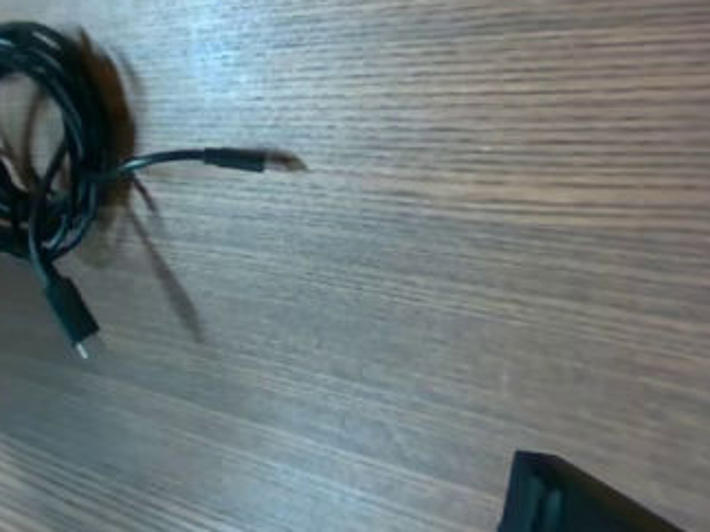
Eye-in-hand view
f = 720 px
### Checking: how far is the point at column 352, row 51 from my camera right now?
A: 673 mm
B: 218 mm
C: 383 mm
B

### Could you tell me how far apart the point at column 513, row 218 and the point at column 504, row 324 really are?
A: 30 mm
B: 6 mm
C: 10 mm
D: 17 mm
A

### the depth at the point at column 660, row 458?
A: 98 mm
B: 205 mm
C: 47 mm
B

### Nearer to camera: the point at column 513, row 218, or the point at column 205, row 80?
A: the point at column 513, row 218
B: the point at column 205, row 80
A

### So how far is the point at column 352, row 51 from the point at column 660, row 458?
A: 31 mm
B: 295 mm
C: 66 mm
D: 139 mm
D

### Compute the depth of the point at column 385, row 350 in camera coordinates.
A: 152 mm
B: 233 mm
B

### Along the viewing direction, how far away is the point at column 504, row 324?
A: 216 mm
B: 384 mm
C: 685 mm
A

